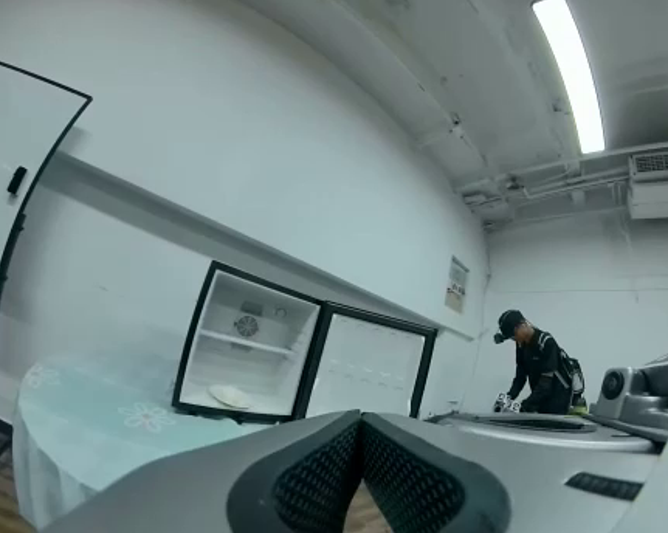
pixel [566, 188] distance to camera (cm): 172.0
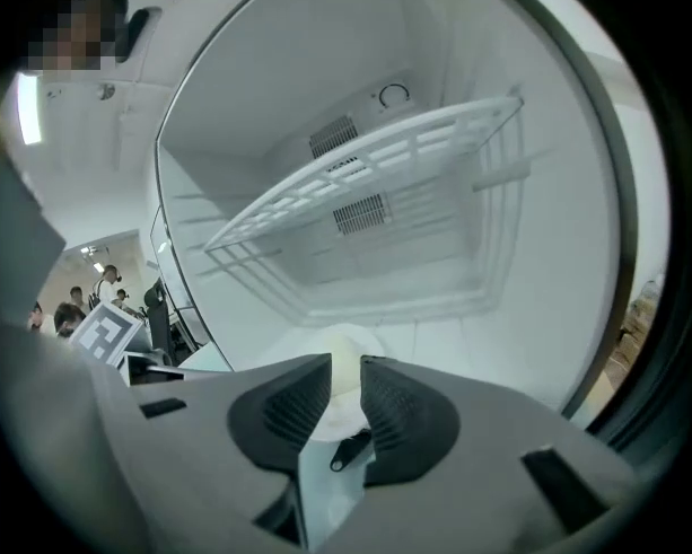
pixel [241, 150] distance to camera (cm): 24.3
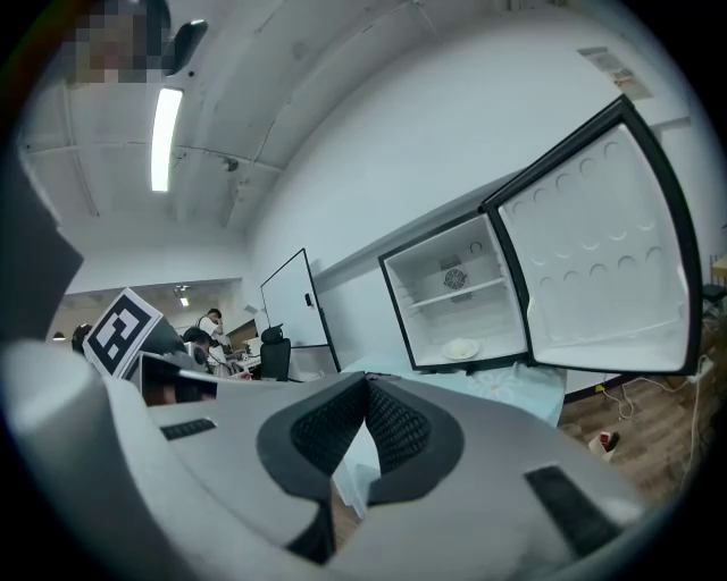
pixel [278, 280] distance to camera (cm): 184.1
